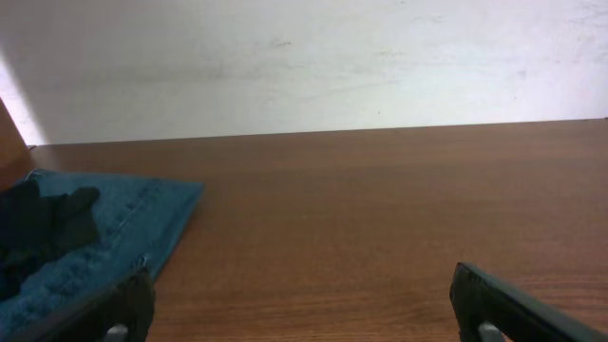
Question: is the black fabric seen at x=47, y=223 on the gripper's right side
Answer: Nope

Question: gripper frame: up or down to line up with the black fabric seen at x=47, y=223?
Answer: Down

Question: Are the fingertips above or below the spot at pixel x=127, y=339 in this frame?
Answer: Above

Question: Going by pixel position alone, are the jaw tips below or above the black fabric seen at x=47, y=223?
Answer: Below

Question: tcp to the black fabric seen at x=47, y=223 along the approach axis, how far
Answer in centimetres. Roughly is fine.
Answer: About 18 centimetres

